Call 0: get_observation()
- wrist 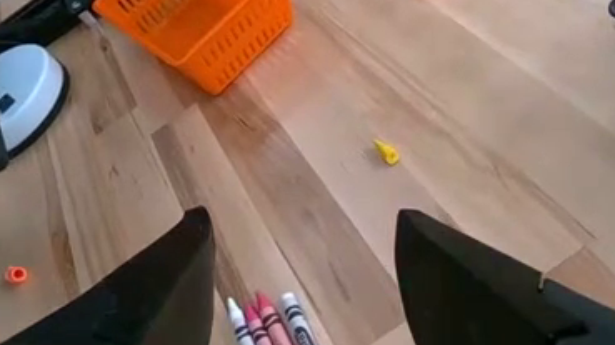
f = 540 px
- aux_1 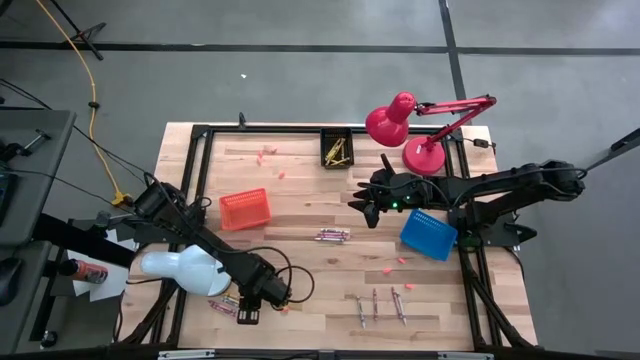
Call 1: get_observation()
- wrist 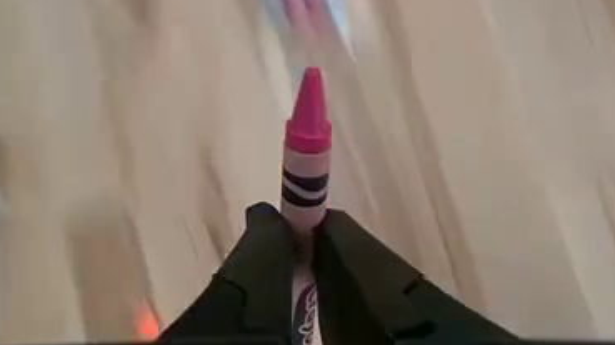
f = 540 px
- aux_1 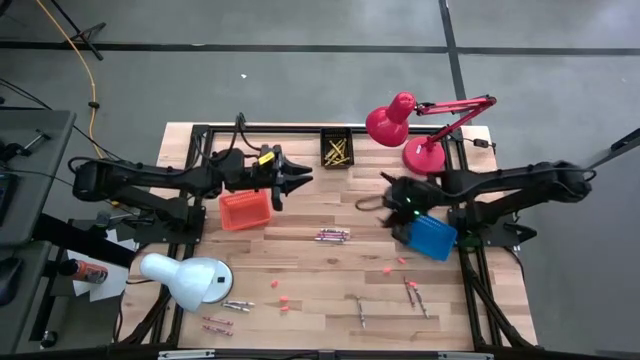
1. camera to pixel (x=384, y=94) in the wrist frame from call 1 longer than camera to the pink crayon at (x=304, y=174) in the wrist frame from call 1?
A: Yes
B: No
A
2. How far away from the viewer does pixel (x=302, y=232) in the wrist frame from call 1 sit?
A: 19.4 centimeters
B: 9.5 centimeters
B
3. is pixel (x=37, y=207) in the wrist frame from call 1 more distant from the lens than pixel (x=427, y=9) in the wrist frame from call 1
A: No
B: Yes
B
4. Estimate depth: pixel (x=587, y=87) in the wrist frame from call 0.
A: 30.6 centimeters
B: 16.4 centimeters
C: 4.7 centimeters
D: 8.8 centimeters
A
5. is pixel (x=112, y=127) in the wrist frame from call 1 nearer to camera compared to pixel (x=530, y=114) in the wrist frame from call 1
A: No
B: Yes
A
